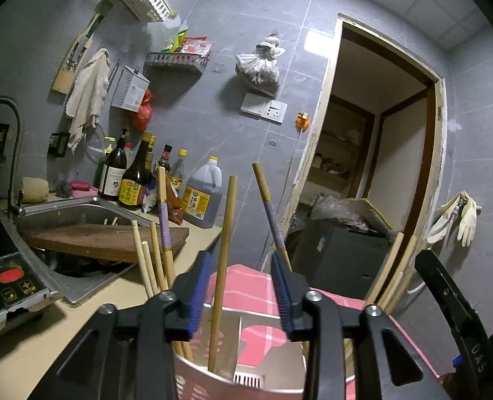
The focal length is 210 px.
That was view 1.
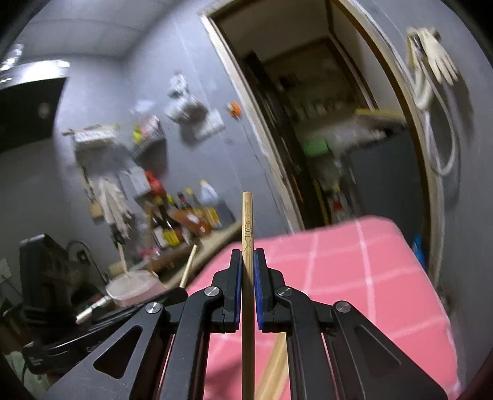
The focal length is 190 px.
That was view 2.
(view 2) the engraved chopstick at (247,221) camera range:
4.9 inches
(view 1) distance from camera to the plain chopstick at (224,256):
6.2 inches
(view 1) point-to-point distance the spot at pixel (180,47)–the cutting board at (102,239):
31.6 inches
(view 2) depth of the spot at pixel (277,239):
19.8 inches
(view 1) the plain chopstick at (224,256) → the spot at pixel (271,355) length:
4.9 inches
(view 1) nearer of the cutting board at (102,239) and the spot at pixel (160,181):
The spot at pixel (160,181)
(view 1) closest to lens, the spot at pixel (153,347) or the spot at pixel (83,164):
The spot at pixel (153,347)
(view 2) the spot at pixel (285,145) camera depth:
53.1 inches
